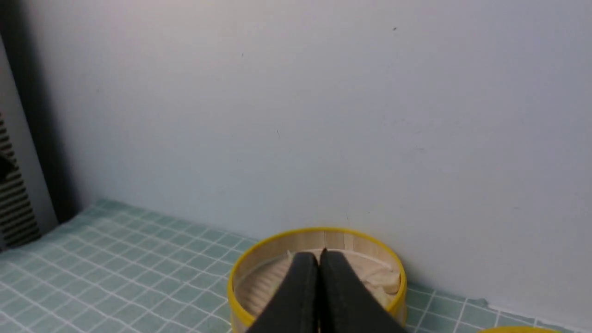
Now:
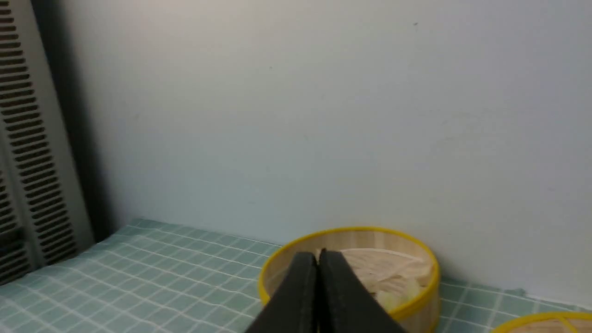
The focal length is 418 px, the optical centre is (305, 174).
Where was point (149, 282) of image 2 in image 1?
[115, 274]
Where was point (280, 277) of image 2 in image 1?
[251, 278]
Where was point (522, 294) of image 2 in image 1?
[485, 304]
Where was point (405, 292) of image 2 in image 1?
hidden
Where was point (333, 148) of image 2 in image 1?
[309, 150]
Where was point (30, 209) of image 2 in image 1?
out of view
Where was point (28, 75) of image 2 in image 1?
out of view
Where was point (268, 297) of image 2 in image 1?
[238, 303]
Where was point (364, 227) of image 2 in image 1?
[336, 229]
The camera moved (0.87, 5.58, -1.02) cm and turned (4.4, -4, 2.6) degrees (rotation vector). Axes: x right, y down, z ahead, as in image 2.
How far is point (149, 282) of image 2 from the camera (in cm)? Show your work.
Match in image 1: (115, 274)
Lens distortion: small
Corrected for the turn = (115, 274) rotated by (-4.4, 4, -2.6) degrees = (151, 313)
Shift in y = 313 - 282 = 31 px
Pixels from centre = 313 - 174 = 139 px
Depth = (focal length * move down - pixels from centre * move ahead) / shift = (418 * 5.58 - 139 * (-1.02)) / 31 = (2332.44 - (-141.78)) / 31 = 2474.22 / 31 = 79.8 cm
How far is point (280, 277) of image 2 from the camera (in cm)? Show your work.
Match in image 1: (251, 278)
Lens distortion: small
Corrected for the turn = (251, 278) rotated by (-4.4, 4, -2.6) degrees = (285, 314)
Shift in y = 314 - 277 = 37 px
Pixels from centre = 314 - 174 = 140 px
Depth = (focal length * move down - pixels from centre * move ahead) / shift = (418 * 5.58 - 140 * (-1.02)) / 37 = (2332.44 - (-142.8)) / 37 = 2475.24 / 37 = 66.9 cm
